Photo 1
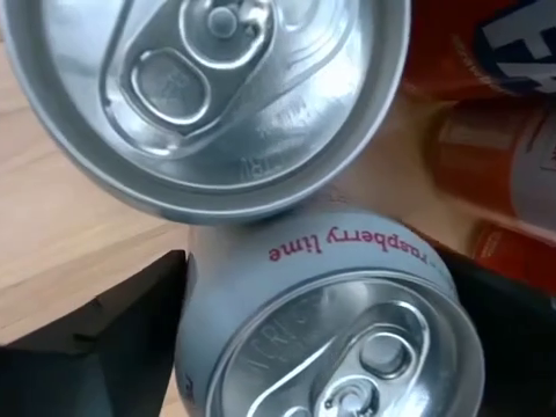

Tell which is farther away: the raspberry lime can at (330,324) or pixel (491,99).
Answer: pixel (491,99)
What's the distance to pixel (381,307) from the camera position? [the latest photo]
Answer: Pixel (381,307) sits about 72 millimetres away.
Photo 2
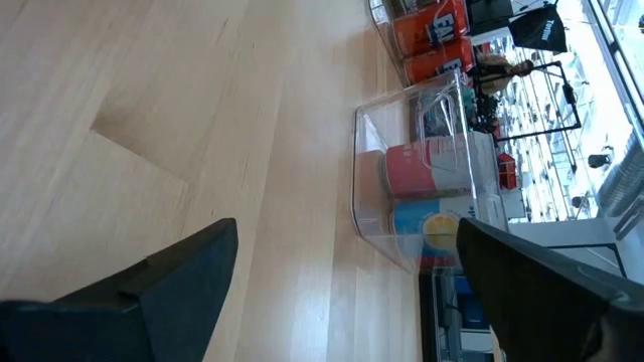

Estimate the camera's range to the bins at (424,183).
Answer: The camera is 371 millimetres from the bins at (424,183).
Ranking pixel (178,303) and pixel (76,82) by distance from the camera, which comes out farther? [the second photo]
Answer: Pixel (76,82) lies farther out.
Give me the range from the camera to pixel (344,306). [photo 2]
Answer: Somewhere near 257 millimetres.
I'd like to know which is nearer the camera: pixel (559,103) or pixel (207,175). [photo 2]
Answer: Pixel (207,175) is the nearer one.
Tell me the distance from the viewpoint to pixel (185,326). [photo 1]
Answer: I'd say 76 millimetres.
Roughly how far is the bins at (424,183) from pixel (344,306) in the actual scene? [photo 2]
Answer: Around 180 millimetres, point to point.
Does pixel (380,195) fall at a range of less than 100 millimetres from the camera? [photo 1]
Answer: no
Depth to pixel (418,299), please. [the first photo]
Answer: Approximately 72 millimetres.
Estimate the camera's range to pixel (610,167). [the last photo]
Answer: I'd say 3287 millimetres.
